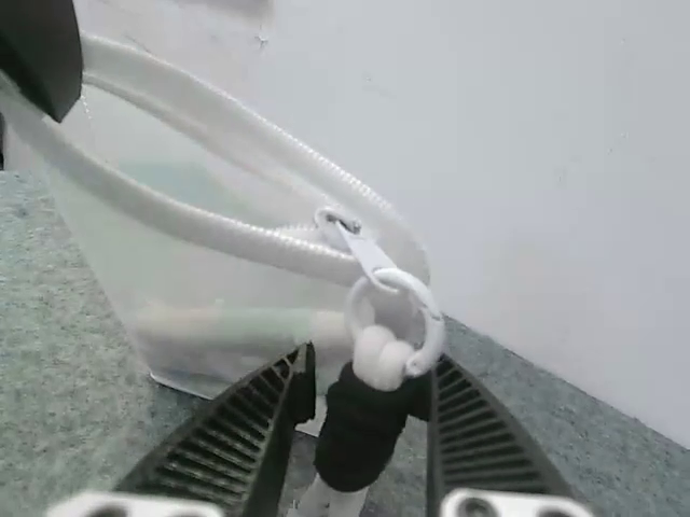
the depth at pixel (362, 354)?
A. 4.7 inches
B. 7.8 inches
A. 4.7 inches
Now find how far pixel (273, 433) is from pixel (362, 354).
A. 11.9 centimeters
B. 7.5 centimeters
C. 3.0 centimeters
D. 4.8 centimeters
C. 3.0 centimeters
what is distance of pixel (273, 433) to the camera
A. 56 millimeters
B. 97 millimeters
B. 97 millimeters
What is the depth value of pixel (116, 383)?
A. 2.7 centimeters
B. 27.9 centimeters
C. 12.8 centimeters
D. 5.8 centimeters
B. 27.9 centimeters
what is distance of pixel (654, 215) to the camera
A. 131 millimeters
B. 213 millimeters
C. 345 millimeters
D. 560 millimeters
C. 345 millimeters
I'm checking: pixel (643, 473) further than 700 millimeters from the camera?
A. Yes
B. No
B. No
